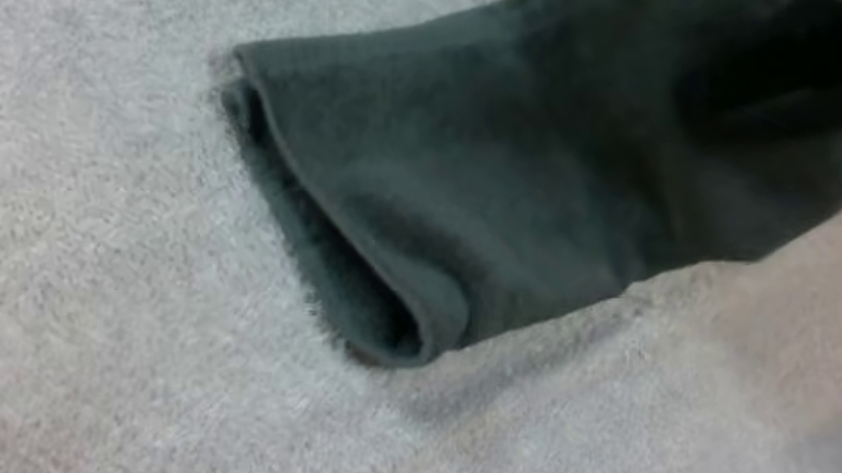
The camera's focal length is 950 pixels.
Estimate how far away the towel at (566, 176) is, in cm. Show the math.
Actual size: about 14.1 cm
Endpoints: (503, 0), (609, 297)
Size in pixels = sqrt((609 - 503)^2 + (297 - 0)^2) = 315 px
Distance from the camera = focal length * actual size / size in pixels = 950 * 14.1 / 315 = 42.5 cm
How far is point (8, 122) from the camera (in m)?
0.310
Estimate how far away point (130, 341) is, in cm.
31.4
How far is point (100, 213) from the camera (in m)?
0.319
